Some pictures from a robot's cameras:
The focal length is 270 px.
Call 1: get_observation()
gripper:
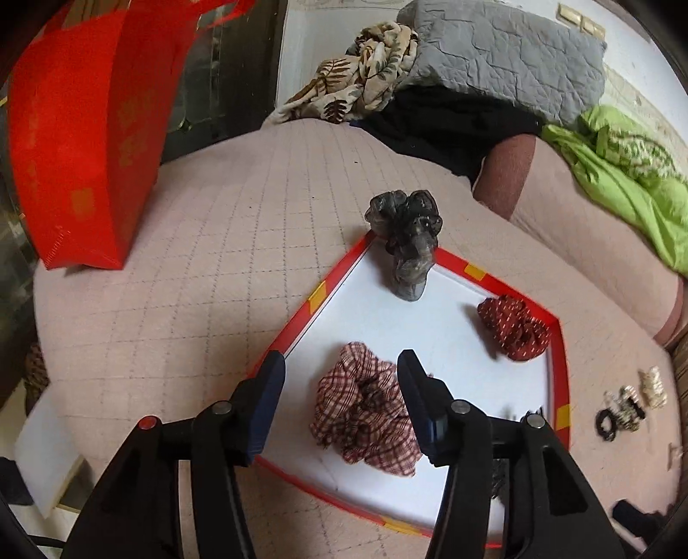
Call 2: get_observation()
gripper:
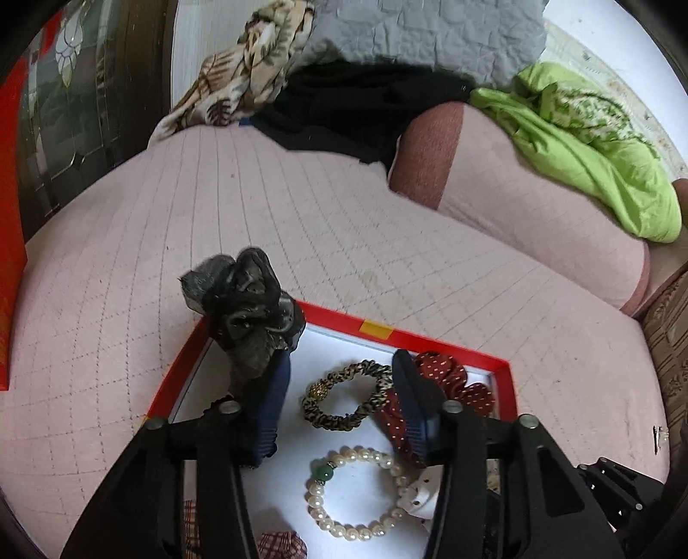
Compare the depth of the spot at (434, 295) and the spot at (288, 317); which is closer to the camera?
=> the spot at (288, 317)
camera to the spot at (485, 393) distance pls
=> ~17.5 cm
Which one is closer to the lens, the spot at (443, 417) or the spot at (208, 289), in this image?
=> the spot at (443, 417)
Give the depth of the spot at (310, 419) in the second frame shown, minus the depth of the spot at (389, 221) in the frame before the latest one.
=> -6.3 cm
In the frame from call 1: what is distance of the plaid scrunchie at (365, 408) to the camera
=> ~14.5 cm
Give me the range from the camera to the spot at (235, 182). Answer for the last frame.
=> ~35.6 cm
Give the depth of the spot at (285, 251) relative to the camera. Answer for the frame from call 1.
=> ~28.0 cm
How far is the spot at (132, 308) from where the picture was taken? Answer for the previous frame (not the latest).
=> ~19.3 cm
